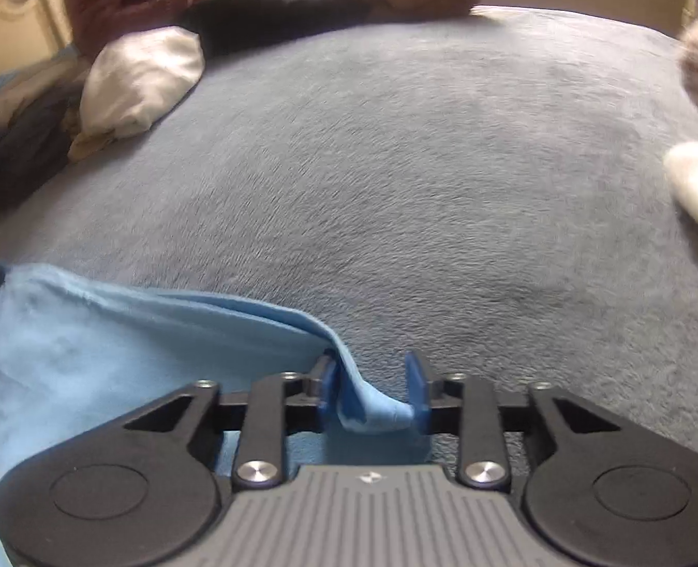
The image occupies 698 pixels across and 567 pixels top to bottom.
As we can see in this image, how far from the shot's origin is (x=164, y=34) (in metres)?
0.490

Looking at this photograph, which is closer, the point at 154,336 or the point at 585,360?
the point at 585,360

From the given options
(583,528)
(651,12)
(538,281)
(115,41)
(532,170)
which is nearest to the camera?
(583,528)

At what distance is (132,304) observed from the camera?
0.222m

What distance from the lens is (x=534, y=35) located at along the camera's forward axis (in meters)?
0.427

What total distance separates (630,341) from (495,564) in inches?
6.45

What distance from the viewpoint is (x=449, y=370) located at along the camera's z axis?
0.167 metres

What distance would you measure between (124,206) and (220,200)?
0.402ft

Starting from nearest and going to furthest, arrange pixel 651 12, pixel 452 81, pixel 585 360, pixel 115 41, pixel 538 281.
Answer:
pixel 585 360
pixel 538 281
pixel 452 81
pixel 115 41
pixel 651 12

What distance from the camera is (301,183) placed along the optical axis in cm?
27.8

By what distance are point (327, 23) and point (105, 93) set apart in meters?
0.409

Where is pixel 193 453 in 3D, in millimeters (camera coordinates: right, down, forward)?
(-30, 32, 65)

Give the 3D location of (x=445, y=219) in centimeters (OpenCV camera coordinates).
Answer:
(5.8, -3.8, 22.6)

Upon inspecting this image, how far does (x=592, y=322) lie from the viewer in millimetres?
164

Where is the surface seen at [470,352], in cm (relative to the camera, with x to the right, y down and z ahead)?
(5.5, 3.2, 17.0)

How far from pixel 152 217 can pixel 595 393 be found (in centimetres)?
33.2

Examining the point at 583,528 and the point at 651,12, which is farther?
the point at 651,12

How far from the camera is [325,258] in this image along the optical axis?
8.85 inches

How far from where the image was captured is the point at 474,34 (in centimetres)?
45.2

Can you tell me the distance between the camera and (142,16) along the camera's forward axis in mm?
547

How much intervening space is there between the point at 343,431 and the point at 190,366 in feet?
0.282

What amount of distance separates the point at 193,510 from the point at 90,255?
1.046ft

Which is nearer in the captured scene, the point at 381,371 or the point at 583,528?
the point at 583,528
